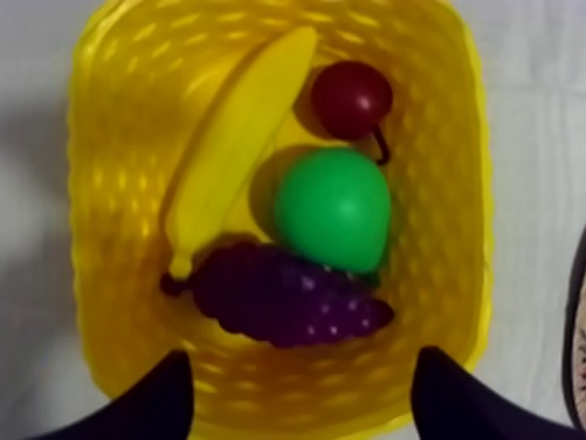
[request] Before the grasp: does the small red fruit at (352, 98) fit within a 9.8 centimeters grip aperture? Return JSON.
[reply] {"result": true}
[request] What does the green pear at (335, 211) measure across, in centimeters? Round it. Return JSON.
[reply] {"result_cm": 6}
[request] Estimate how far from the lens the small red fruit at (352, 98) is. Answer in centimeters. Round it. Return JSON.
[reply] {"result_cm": 25}
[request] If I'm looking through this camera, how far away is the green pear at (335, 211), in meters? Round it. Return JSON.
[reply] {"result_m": 0.24}
